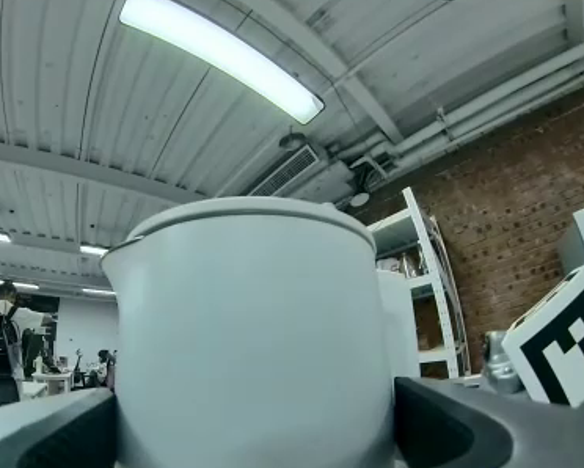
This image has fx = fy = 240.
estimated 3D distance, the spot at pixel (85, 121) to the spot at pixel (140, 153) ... 1.9 ft
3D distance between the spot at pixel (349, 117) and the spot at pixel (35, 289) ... 21.1 ft
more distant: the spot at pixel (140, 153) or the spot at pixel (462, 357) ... the spot at pixel (140, 153)
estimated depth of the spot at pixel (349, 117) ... 6.7 ft
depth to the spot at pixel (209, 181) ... 8.3 ft
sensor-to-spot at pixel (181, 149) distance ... 6.8 ft
